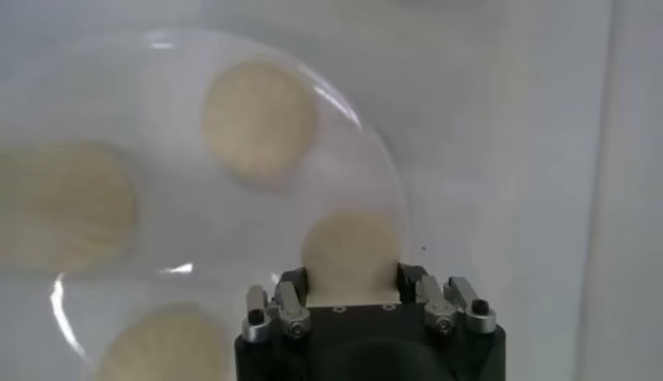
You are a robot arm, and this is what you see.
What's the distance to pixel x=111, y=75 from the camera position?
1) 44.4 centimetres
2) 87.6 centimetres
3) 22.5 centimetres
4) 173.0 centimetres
3
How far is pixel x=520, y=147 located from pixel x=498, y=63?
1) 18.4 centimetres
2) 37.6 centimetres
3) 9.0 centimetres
3
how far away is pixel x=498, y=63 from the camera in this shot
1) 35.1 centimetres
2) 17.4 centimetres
1
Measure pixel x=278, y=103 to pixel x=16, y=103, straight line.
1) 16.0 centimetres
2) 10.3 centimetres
1
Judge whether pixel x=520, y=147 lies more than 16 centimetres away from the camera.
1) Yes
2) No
1
